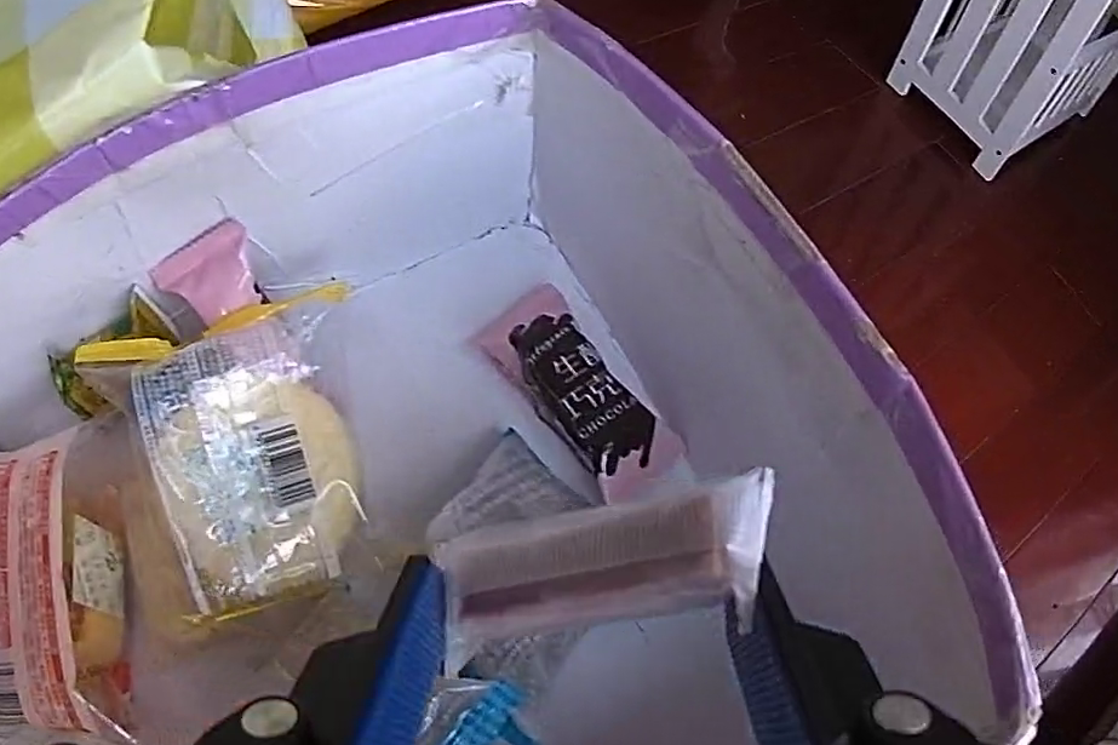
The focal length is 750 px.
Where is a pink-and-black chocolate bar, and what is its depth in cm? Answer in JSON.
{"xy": [578, 393], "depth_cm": 25.3}
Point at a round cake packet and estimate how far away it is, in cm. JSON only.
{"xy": [253, 477], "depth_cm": 20.6}
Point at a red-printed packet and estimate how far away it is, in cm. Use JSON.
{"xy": [27, 577], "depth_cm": 18.4}
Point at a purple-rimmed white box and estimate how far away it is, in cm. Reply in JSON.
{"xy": [784, 271], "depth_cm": 18.1}
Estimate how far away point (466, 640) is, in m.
0.114
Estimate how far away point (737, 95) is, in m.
0.983
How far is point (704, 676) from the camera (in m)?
0.238
